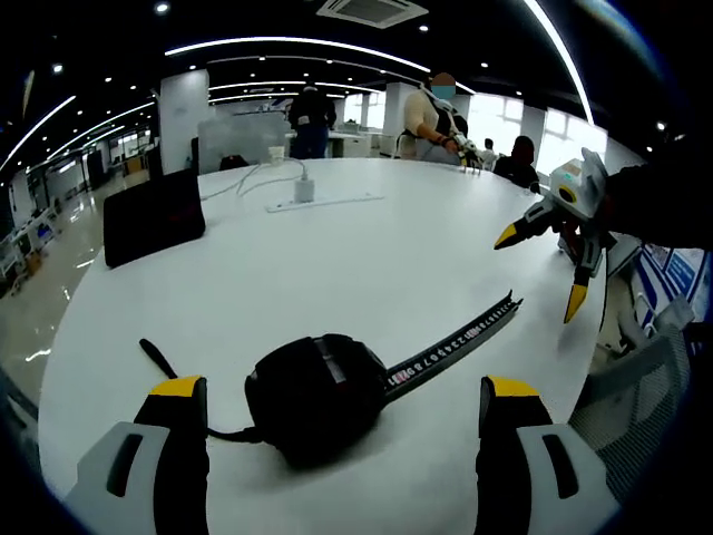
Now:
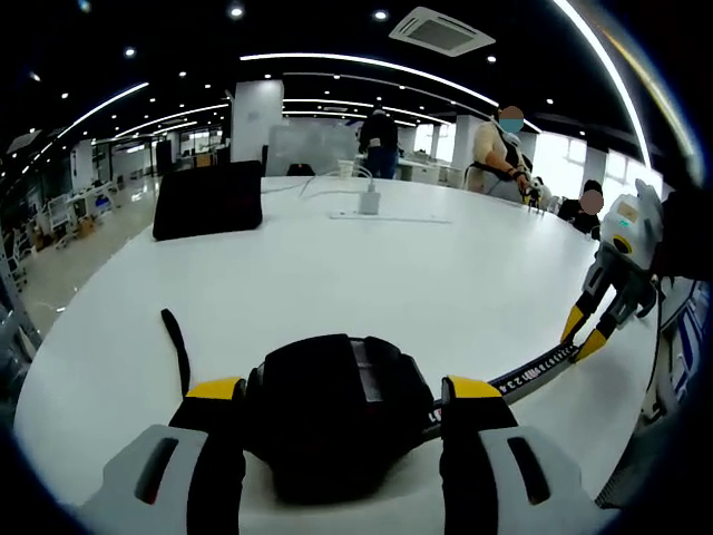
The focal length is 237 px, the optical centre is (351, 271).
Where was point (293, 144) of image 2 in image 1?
[223, 134]
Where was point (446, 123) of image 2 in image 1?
[376, 91]
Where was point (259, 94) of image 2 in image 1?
[184, 86]
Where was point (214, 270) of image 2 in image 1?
[174, 288]
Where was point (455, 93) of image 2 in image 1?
[385, 62]
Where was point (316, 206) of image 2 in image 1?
[254, 200]
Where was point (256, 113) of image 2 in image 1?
[183, 106]
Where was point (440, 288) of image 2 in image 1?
[382, 266]
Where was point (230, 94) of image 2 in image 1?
[155, 91]
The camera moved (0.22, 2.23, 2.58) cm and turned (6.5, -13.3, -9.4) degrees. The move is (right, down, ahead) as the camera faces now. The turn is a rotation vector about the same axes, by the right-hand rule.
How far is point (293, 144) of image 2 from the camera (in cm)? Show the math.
Same point in image 1: (223, 134)
Lens distortion: too large to triangulate
Depth ≈ 104.0 cm
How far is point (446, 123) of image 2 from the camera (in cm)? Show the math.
Same point in image 1: (376, 91)
Lens distortion: too large to triangulate
Depth ≈ 537.9 cm
